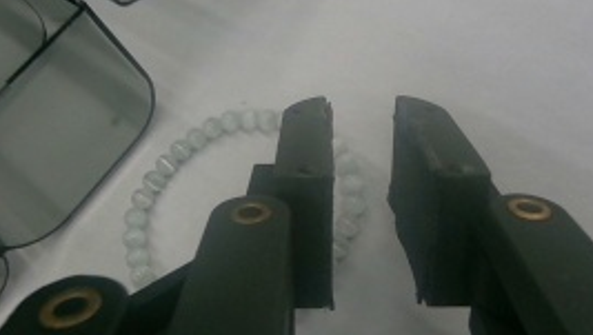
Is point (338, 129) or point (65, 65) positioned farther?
point (65, 65)

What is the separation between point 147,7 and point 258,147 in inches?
3.00

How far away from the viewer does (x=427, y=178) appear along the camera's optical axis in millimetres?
78

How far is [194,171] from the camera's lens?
0.141 m

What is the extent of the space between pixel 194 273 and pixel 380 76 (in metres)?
0.094

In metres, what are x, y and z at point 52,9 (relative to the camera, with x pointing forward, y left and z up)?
(0.186, 0.093, 0.060)

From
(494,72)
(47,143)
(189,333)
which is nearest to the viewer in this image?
(189,333)

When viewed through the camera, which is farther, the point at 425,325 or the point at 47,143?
the point at 47,143

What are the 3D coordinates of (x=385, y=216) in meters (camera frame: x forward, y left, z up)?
(0.122, -0.023, -0.012)

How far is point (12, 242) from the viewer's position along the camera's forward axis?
0.144m

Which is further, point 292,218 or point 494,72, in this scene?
point 494,72

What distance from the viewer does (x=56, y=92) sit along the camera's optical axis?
0.546 feet

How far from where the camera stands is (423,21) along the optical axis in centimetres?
14.3

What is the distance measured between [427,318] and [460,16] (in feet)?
0.287

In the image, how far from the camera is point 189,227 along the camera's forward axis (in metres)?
0.134

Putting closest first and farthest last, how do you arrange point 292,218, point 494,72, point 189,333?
point 189,333
point 292,218
point 494,72

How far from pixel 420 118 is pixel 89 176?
0.336 feet

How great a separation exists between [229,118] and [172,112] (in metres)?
0.022

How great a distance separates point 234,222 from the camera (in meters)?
0.072

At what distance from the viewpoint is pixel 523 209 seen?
6.9 cm

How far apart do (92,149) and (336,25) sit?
85 mm

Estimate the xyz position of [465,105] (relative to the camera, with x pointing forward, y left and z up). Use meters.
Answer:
(0.128, -0.046, 0.017)

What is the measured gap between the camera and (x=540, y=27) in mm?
132
